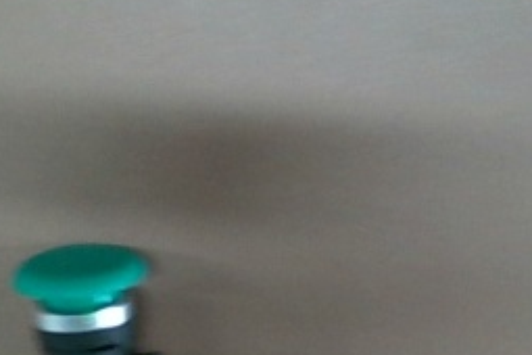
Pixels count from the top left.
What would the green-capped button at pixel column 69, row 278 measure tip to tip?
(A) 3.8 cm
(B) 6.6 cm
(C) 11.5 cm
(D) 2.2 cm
(A) 3.8 cm
